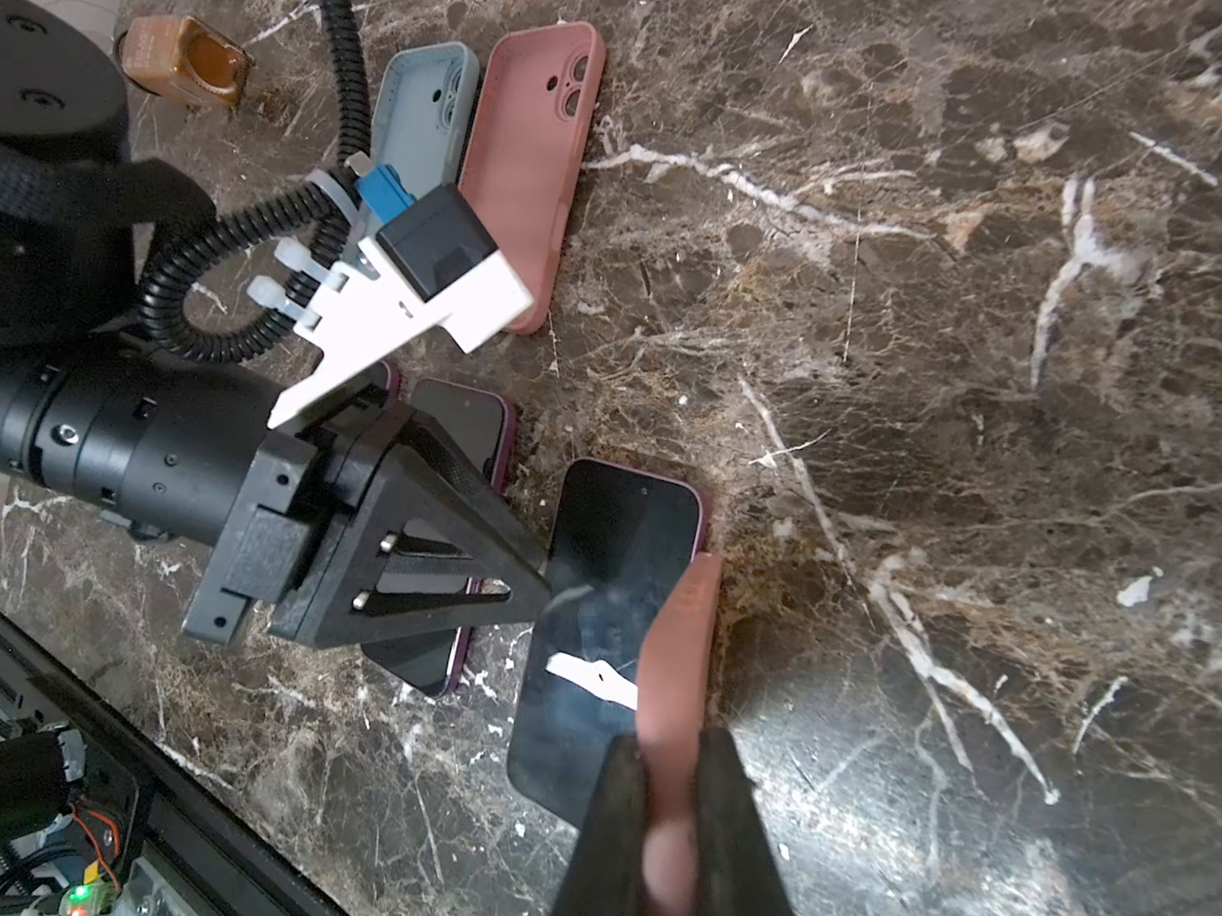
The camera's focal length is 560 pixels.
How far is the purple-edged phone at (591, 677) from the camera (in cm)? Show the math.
Physical size ≈ 14.6 cm
Edges: (557, 814), (643, 472)
Size in the image = √((643 − 557)² + (814 − 472)²) = 353 px
Distance from the camera = focal length × physical size / size in the image = 560 × 14.6 / 353 = 23.2 cm
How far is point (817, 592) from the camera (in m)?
0.214
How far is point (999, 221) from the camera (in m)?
0.202
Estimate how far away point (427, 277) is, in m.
0.158
